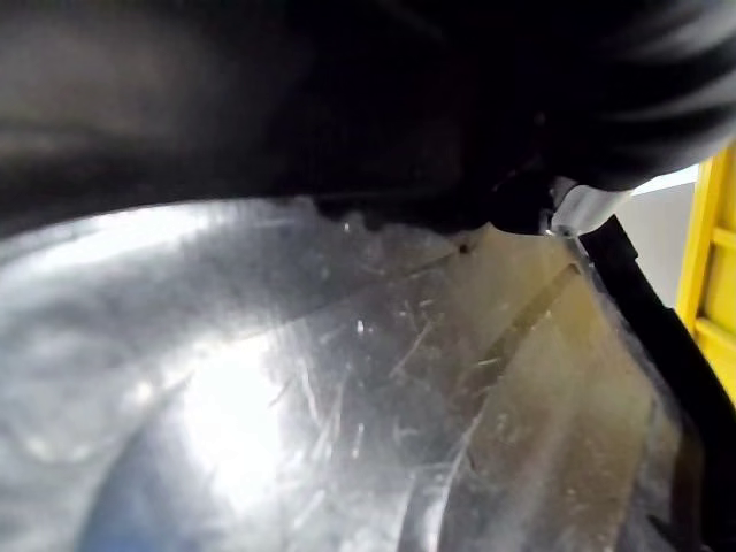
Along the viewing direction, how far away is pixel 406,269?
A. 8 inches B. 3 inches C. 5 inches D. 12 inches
B.
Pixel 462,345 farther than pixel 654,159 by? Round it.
1 inch.
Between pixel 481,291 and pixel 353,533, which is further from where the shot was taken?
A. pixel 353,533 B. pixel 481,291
B.
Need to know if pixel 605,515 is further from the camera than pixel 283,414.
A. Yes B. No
A.
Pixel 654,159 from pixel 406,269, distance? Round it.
2 inches.
